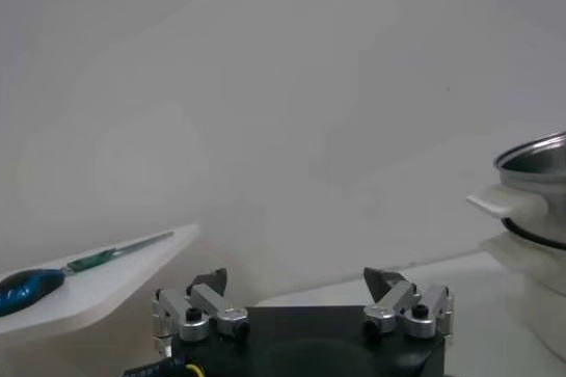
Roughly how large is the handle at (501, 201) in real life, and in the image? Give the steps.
Real span ≈ 7.5 cm
Edges: (473, 194), (545, 213)
Apparent span = sqrt((545 - 473)^2 + (213 - 194)^2) = 74 px
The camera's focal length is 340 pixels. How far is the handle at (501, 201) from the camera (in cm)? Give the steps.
Depth = focal length * real span / apparent span = 340 * 7.5 / 74 = 34.5 cm
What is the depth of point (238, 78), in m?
0.64
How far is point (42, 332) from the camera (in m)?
0.32
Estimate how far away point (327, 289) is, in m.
0.69
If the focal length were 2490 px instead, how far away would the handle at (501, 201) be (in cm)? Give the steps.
Depth = focal length * real span / apparent span = 2490 * 7.5 / 74 = 252.4 cm
